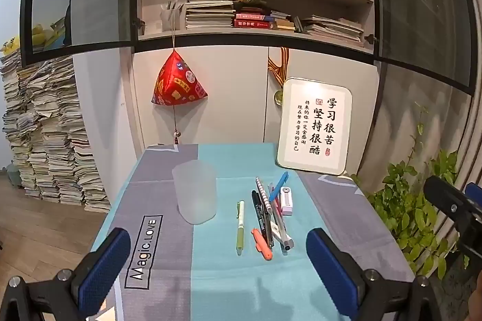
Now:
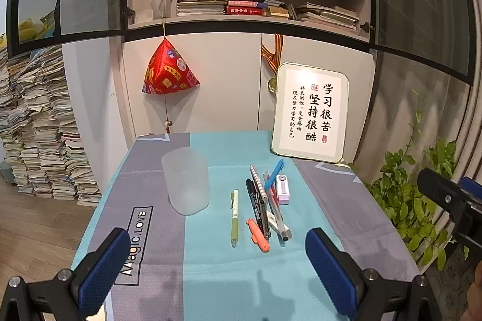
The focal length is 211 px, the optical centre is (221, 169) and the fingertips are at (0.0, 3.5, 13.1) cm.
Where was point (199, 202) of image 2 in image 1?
[207, 212]
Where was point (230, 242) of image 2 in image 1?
[236, 250]
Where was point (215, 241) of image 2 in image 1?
[221, 249]
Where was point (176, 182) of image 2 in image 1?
[185, 192]
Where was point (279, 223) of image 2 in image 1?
[282, 233]
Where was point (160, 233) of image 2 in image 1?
[169, 240]
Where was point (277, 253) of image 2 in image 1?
[280, 261]
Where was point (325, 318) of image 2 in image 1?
out of view
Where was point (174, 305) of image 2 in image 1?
[181, 307]
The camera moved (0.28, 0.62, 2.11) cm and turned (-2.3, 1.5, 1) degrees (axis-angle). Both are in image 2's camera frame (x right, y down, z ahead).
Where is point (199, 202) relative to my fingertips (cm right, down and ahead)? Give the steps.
In image 1: (207, 212)
Lens distortion: small
Corrected for the turn = (207, 212) rotated by (2.3, -1.5, -1) degrees = (202, 204)
Shift in x = 202 - 199 = 3 px, too small to triangulate
Depth ≈ 35.3 cm
Right of the camera = (x - centre x) · depth / focal length = (199 - 221) · 35.3 / 211 = -3.7 cm
Down from the camera = (y - centre y) · depth / focal length = (202 - 169) · 35.3 / 211 = 5.5 cm
Offset = (right, down, depth) - fingertips = (-3.7, 5.5, 35.3) - (0.0, 3.5, 13.1) = (-3.7, 2.0, 22.2) cm
Between the fingers? no
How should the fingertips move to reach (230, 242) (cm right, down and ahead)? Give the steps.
In image 1: (236, 250)
Lens distortion: small
Corrected for the turn = (236, 250) rotated by (2.3, -1.5, -1) degrees = (232, 240)
Shift in x = 232 - 230 = 2 px, too small to triangulate
Depth ≈ 30.8 cm
Right of the camera ≈ 1.4 cm
Down from the camera ≈ 11.2 cm
Offset = (right, down, depth) - fingertips = (1.4, 11.2, 30.8) - (0.0, 3.5, 13.1) = (1.4, 7.7, 17.7) cm
Between the fingers? no
